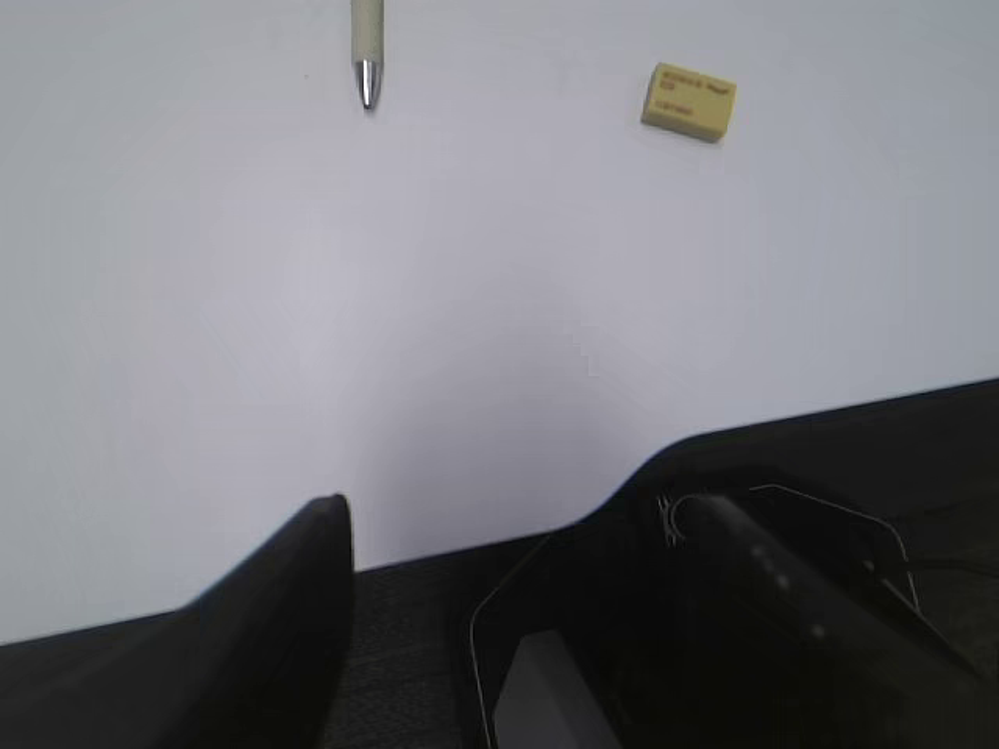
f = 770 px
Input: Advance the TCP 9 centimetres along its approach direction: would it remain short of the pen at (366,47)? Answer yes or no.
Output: Yes.
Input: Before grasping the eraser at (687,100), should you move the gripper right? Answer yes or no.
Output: Yes.
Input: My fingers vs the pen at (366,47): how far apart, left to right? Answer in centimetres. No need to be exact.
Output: Left: 5 centimetres.
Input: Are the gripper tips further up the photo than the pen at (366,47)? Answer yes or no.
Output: No.
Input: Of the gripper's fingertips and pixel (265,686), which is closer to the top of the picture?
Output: The gripper's fingertips.
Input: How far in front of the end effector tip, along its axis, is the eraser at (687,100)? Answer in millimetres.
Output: ~211 millimetres.
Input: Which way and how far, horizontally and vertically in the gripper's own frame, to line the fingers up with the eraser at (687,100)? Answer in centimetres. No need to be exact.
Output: Right: 7 centimetres; up: 5 centimetres.
